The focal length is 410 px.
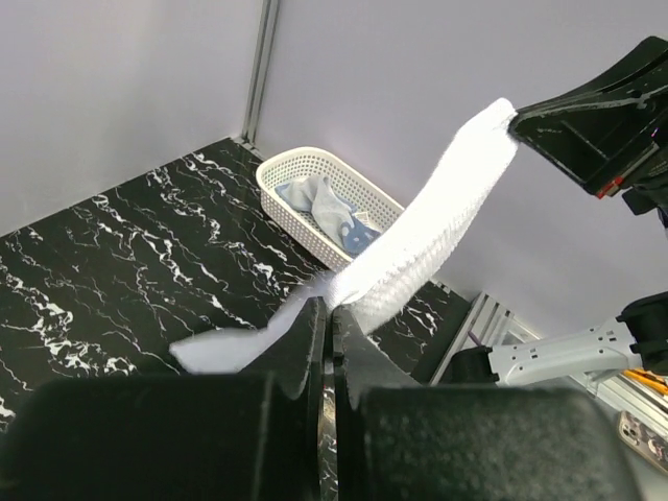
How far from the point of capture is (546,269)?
85.9 cm

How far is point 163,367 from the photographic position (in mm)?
637

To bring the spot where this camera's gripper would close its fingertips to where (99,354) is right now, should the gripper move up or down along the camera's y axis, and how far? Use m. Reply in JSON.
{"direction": "down", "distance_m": 0.135}

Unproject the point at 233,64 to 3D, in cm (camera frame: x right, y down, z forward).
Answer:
(-22.8, -42.5, 90.4)

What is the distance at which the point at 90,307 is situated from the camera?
66.2cm

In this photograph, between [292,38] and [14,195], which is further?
[292,38]

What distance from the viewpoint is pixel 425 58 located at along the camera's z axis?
30.61 inches

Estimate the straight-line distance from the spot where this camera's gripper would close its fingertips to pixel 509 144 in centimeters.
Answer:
19.5

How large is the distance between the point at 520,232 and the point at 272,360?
0.86 m

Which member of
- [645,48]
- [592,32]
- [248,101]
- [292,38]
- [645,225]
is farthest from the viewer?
[248,101]

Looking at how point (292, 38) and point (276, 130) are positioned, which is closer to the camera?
point (292, 38)

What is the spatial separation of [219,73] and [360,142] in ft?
1.14

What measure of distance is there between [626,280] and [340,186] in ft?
2.08

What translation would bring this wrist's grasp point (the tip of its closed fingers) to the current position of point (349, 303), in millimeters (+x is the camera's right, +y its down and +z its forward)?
(7, -2, -4)

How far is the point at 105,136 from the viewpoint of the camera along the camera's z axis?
2.449 feet

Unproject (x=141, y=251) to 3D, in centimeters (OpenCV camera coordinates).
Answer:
(-36.4, -0.6, 76.0)

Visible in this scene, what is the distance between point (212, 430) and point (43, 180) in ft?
2.76

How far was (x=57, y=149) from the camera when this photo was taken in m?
0.68

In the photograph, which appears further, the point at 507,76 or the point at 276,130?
the point at 276,130

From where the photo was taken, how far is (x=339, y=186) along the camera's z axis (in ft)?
3.31

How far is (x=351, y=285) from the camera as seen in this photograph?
14.5 centimetres

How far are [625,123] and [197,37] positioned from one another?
0.76m

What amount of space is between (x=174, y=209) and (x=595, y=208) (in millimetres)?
825

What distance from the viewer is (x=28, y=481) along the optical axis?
0.03m

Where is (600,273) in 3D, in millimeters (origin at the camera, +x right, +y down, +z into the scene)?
(528, 39, 803)

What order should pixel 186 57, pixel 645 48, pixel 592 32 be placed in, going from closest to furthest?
pixel 645 48 < pixel 592 32 < pixel 186 57

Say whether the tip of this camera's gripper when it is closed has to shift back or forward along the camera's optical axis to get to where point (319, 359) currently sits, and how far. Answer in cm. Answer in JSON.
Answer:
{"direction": "back", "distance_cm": 6.0}
